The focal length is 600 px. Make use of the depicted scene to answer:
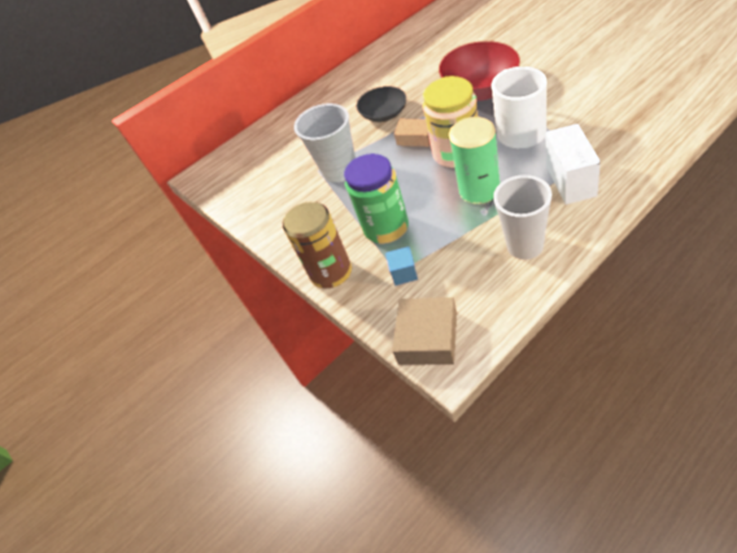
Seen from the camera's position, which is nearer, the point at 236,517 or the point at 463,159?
the point at 463,159

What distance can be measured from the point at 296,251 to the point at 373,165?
161 mm

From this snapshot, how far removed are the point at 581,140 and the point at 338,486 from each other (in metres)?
1.092

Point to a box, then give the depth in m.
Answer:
(572,164), 0.832 m

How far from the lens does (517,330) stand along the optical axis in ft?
2.522

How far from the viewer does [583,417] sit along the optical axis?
1490mm

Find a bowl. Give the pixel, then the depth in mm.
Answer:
(479, 64), 1125 mm

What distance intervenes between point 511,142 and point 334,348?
3.165 feet

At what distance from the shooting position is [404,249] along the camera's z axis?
0.855 m

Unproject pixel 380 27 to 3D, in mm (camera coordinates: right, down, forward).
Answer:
(29, -540, 1305)

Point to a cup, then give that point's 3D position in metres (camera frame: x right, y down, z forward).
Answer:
[523, 227], at (0.206, -0.065, 0.772)

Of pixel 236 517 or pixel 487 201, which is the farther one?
pixel 236 517

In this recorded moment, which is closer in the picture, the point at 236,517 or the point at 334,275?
the point at 334,275

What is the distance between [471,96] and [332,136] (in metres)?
0.225

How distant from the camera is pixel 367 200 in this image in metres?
0.844

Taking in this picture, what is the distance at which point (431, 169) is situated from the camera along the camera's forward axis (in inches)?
39.35

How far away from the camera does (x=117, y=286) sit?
2.215 meters

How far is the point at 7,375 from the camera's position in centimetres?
207.6

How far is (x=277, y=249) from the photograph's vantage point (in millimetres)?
968

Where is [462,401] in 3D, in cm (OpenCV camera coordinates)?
(11.7, 15.5, 72.9)
